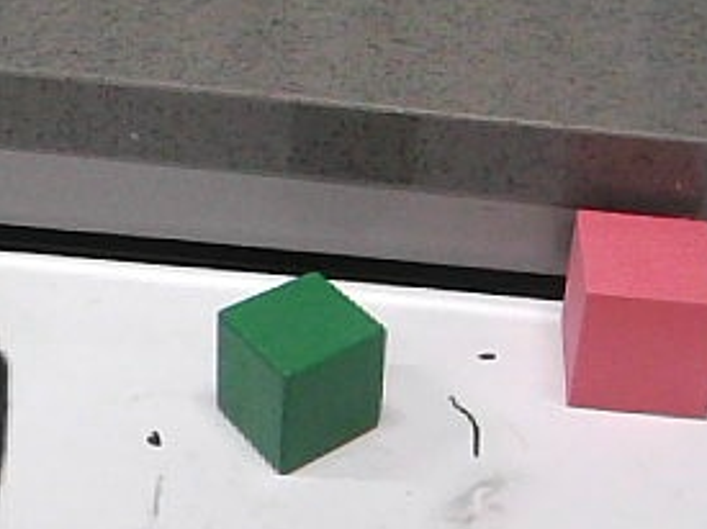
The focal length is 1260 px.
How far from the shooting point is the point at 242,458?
0.510 metres

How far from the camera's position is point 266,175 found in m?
0.577

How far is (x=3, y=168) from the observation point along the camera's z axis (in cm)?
59.1

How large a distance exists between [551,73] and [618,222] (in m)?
0.085

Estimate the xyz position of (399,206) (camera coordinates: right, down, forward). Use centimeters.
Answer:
(2.1, -2.6, 57.8)

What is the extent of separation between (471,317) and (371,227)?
2.43 inches

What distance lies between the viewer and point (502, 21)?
625mm

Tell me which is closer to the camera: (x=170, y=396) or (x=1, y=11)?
(x=170, y=396)

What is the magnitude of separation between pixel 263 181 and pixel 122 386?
0.109 m

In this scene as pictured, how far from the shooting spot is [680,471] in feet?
1.681

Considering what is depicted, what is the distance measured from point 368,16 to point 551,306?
0.169m

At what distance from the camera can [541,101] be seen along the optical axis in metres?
0.560

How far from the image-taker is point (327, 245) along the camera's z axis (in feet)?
1.961

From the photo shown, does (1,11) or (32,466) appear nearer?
(32,466)

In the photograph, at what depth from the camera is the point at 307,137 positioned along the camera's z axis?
562 mm

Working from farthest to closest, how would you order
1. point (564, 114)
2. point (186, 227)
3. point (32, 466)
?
point (186, 227) → point (564, 114) → point (32, 466)

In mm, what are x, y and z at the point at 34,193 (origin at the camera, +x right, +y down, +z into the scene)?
(-147, -34, 599)

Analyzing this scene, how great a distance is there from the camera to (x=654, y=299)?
50.2cm

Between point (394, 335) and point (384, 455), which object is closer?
point (384, 455)

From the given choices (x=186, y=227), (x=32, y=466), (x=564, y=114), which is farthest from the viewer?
(x=186, y=227)

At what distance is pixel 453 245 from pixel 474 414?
3.53 inches

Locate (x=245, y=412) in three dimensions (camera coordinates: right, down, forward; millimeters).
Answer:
(-41, 56, 510)

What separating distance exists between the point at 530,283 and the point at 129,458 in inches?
7.92
